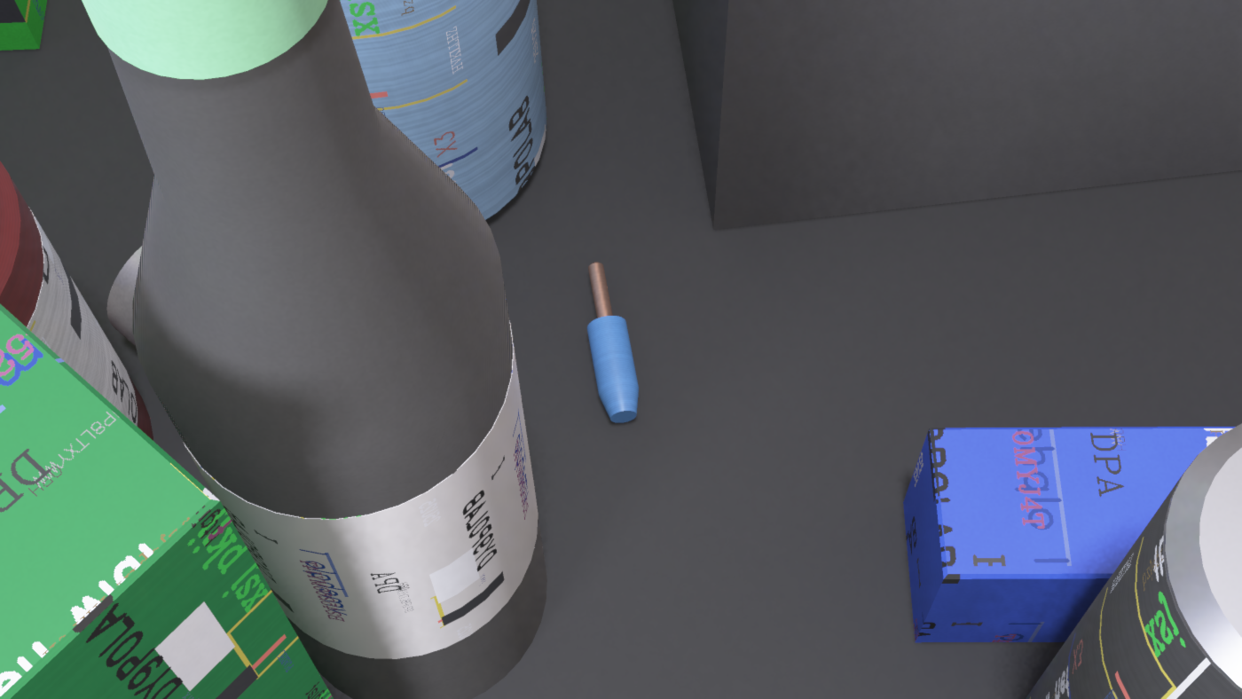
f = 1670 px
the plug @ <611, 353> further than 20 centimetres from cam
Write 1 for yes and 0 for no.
1
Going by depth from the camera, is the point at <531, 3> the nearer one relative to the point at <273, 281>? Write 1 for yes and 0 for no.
0
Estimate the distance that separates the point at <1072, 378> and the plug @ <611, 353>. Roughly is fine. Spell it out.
Twelve centimetres
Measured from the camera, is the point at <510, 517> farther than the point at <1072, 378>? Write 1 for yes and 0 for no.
0
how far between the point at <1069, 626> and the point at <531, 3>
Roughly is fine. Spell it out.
Nineteen centimetres
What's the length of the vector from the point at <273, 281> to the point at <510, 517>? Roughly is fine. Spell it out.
Ten centimetres
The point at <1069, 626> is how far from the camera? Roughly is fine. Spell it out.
Thirty-seven centimetres
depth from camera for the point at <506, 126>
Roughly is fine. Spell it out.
Forty-one centimetres
